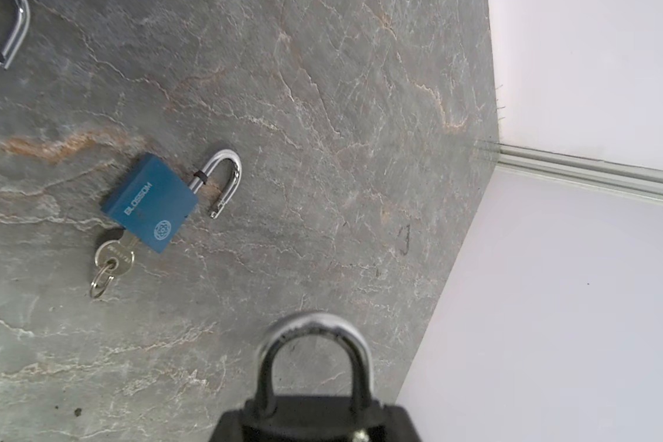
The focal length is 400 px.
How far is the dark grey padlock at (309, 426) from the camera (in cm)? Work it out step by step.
Actual size ≈ 2.8 cm
Edges: (242, 426), (378, 426)
Size in pixels = 378 - 242 = 136 px
Depth = focal length · actual size / size in pixels = 400 · 2.8 / 136 = 8.2 cm
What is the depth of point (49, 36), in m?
0.16
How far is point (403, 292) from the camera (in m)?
0.53
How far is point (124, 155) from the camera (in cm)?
19.4
